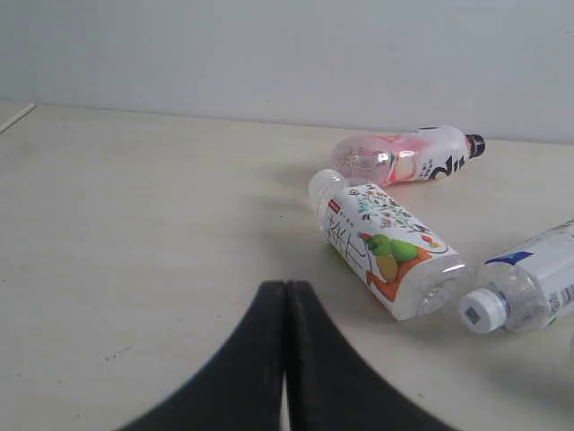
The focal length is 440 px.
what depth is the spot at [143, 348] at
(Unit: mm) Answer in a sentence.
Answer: Relative to the camera, the spot at [143, 348] sits at a depth of 324 millimetres.
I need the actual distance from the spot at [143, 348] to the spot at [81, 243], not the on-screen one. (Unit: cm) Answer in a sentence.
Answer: The spot at [143, 348] and the spot at [81, 243] are 14.4 centimetres apart.
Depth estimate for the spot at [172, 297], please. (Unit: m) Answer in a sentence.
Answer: Measured from the camera, the spot at [172, 297] is 0.367 metres away.
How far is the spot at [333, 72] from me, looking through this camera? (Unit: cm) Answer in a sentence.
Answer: Looking through the camera, the spot at [333, 72] is about 65.5 centimetres away.
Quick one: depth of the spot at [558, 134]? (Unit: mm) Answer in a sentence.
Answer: The distance between the lens and the spot at [558, 134] is 701 millimetres.
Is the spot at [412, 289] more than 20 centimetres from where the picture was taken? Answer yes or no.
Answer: Yes
